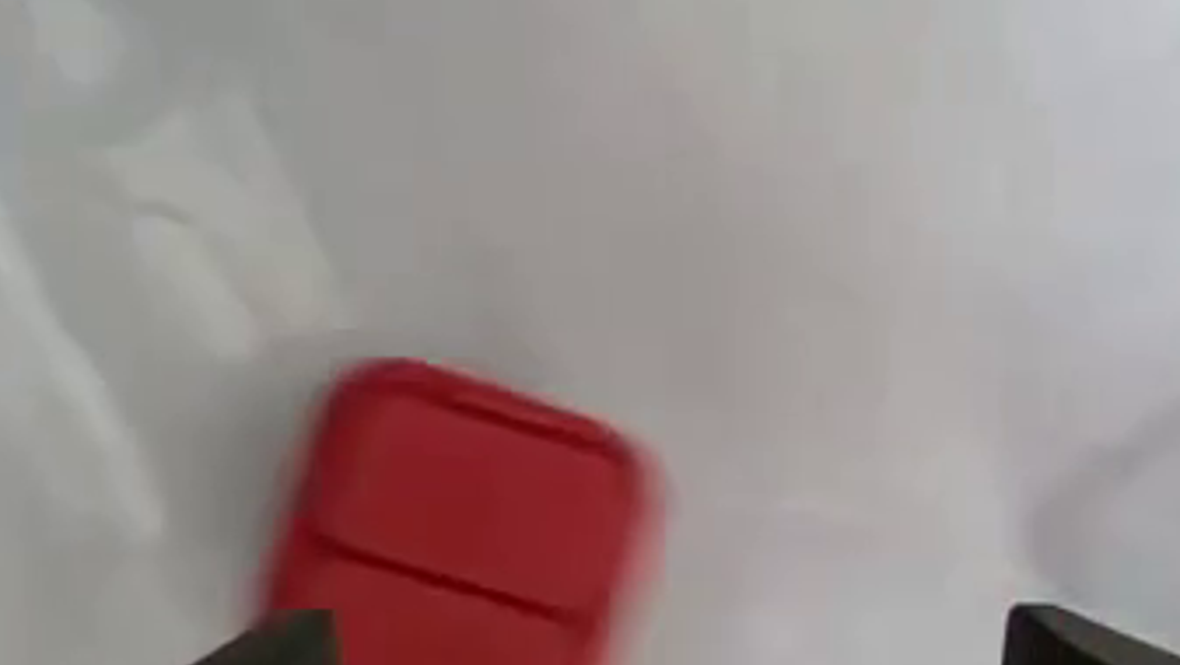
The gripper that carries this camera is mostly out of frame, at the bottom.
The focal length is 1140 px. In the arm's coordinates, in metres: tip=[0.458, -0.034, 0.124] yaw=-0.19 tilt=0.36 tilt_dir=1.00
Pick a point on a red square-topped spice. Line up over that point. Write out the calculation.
Red square-topped spice: at (453, 614)
Where the gripper would land: (609, 594)
Error right in the image ≈ -0.021 m
Error up in the image ≈ -0.002 m
Image right, in the arm's axes = (cos(yaw), sin(yaw)) = (cos(-0.19), sin(-0.19)) = (0.982, -0.189)
Image up, in the arm's axes = (-sin(yaw), cos(yaw)) = (0.189, 0.982)
Move = error right · image right + error up · image up = -0.021 · (0.982, -0.189) + (-0.002) · (0.189, 0.982) = (-0.021, 0.002) m
Goal = tip + move = (0.458, -0.034) + (-0.021, 0.002) = (0.437, -0.032) m
Length of the move = √((-0.021)² + 0.002²) = 0.021 m
Lined up before the move (within 0.02 m)? 0.021 ≥ 0.02, so no
